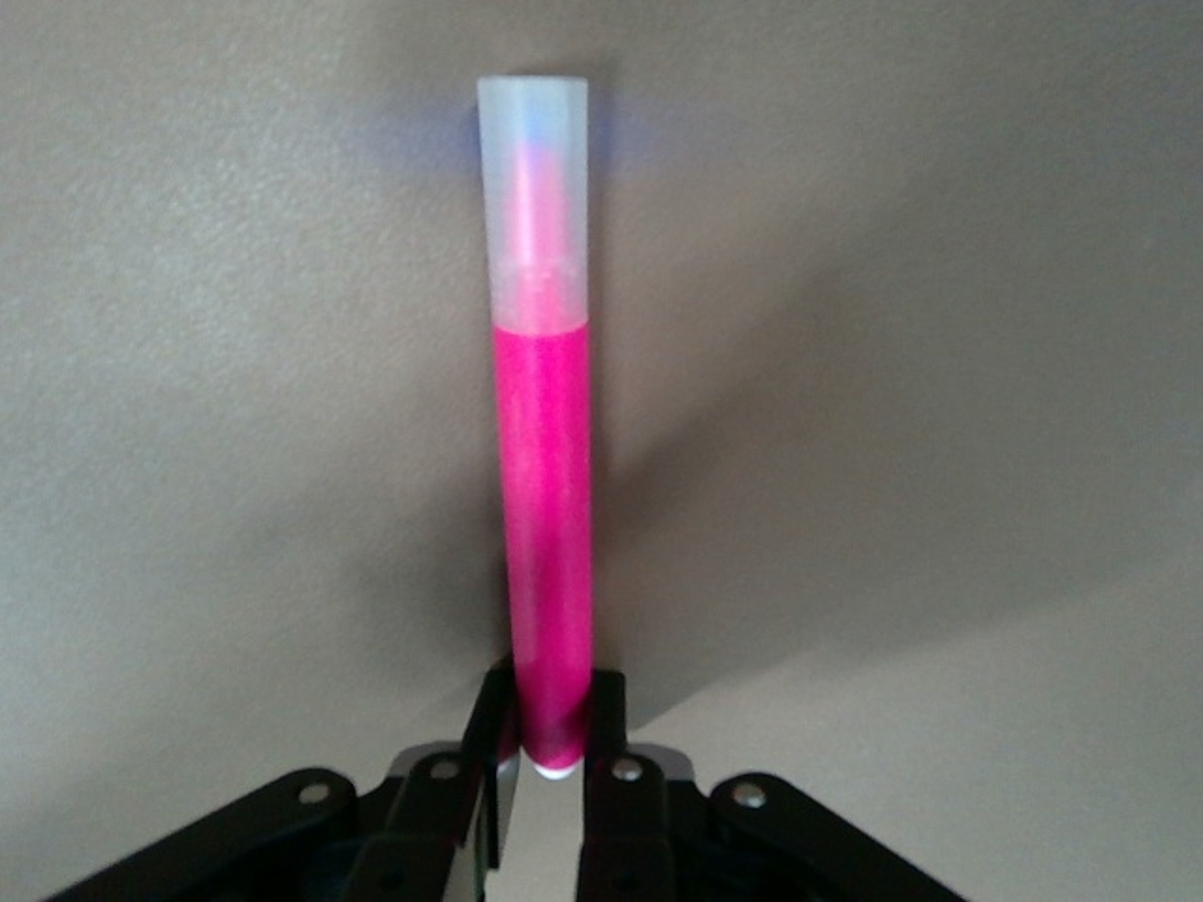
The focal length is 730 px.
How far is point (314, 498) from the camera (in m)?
0.133
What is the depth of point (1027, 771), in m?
0.166
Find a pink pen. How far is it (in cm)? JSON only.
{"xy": [532, 117], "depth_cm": 9.2}
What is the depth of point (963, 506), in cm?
13.6
